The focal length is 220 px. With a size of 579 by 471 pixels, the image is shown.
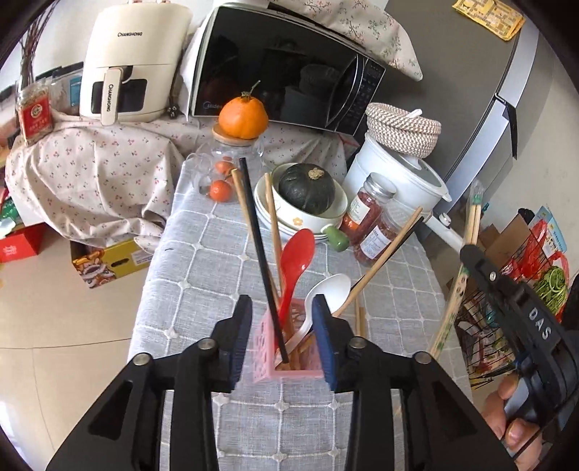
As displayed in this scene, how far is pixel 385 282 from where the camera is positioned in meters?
0.409

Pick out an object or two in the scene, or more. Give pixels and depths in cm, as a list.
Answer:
- desk (203, 275): 30.1 cm
- pink holder (295, 366): 20.7 cm
- black chopstick (261, 254): 15.6 cm
- white spoon (336, 290): 19.7 cm
- red spoon (295, 263): 18.4 cm

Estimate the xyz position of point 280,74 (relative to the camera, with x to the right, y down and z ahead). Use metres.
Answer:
(-0.005, -0.361, 0.371)

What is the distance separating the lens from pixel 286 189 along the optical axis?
0.357 metres

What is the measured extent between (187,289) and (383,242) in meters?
0.329

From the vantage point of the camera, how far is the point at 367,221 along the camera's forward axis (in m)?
0.389

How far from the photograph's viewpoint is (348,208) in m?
0.413

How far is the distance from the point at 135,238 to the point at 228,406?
1.567 ft

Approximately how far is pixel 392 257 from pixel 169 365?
1.640ft

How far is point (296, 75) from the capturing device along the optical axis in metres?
0.386

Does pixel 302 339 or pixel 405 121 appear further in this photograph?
pixel 405 121

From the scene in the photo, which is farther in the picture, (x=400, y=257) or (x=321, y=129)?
(x=321, y=129)

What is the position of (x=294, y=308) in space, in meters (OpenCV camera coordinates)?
(0.011, 0.062, 0.212)

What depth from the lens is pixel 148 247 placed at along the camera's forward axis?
516mm

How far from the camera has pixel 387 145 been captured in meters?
0.391

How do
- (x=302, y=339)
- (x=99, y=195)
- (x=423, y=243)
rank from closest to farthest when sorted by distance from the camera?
1. (x=302, y=339)
2. (x=99, y=195)
3. (x=423, y=243)

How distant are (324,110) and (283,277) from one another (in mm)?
497

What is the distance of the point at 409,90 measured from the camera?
528mm
